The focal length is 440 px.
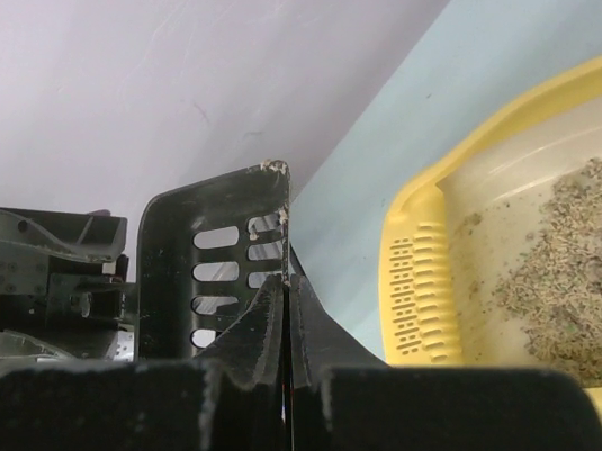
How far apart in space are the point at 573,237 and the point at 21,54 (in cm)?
69.8

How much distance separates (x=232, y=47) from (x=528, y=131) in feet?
1.479

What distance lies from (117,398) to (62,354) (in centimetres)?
29.2

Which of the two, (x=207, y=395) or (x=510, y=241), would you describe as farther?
(x=510, y=241)

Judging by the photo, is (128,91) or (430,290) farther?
(128,91)

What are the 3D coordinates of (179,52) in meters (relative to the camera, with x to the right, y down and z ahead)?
(-0.181, -0.259, 0.654)

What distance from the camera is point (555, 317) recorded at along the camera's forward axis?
1.308 ft

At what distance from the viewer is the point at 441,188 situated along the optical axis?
0.460m

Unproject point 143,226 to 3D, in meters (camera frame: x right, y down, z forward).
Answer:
(-0.074, 0.001, 0.206)

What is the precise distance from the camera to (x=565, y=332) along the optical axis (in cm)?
38.8

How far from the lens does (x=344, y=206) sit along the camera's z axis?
709 millimetres

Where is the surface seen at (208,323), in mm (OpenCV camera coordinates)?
(-43, 45, 203)

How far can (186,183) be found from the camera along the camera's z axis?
79.1cm

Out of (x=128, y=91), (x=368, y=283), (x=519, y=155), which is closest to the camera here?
(x=519, y=155)

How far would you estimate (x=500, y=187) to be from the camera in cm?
48.6

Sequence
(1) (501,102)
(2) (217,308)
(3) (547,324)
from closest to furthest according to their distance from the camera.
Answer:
1. (2) (217,308)
2. (3) (547,324)
3. (1) (501,102)

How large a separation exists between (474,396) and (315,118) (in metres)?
0.790

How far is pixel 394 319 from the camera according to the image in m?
0.442

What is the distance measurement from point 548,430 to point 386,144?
0.678 m

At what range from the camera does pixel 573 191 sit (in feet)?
1.412

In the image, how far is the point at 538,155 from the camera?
0.443 metres

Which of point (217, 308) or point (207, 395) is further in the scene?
point (217, 308)

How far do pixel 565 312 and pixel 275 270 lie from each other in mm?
327
